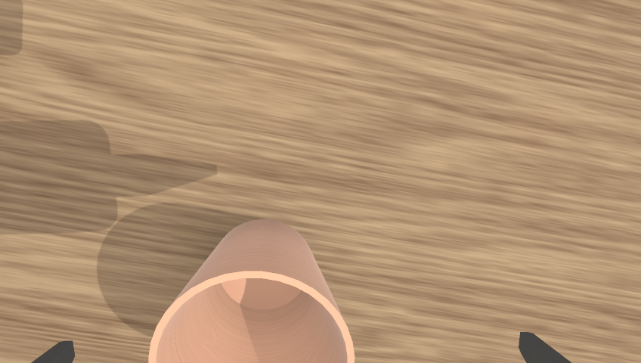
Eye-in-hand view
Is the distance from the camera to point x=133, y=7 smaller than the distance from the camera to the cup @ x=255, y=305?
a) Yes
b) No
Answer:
a
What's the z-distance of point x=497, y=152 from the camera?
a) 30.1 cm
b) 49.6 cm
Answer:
a
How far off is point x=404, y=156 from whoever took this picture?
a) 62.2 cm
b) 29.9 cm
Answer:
b
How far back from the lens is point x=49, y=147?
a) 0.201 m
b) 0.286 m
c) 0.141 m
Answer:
b
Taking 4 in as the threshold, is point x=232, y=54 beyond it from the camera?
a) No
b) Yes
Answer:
b
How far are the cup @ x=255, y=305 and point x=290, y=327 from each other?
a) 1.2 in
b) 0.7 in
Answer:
a
